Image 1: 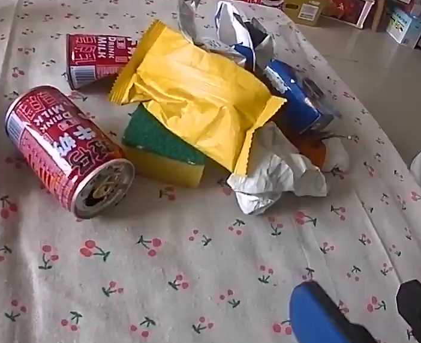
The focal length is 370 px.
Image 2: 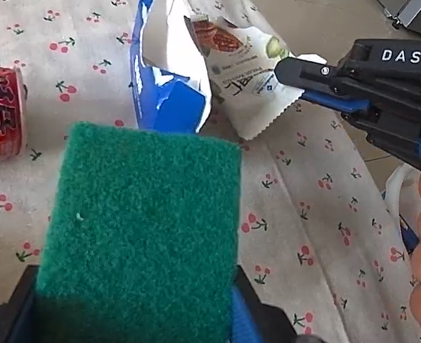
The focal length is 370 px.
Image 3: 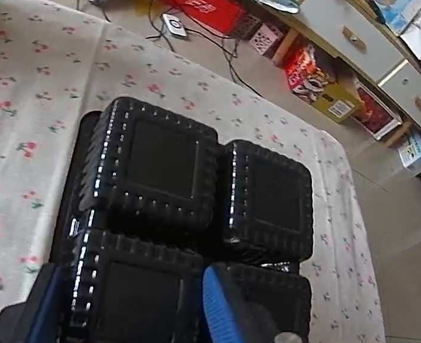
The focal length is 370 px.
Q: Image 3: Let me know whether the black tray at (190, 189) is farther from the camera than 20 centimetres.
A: no
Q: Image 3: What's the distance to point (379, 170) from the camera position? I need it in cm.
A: 141.4 centimetres
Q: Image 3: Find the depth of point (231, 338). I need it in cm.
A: 8.3 centimetres
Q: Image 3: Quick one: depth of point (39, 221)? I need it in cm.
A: 21.2 centimetres
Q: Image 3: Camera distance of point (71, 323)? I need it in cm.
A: 9.0 centimetres
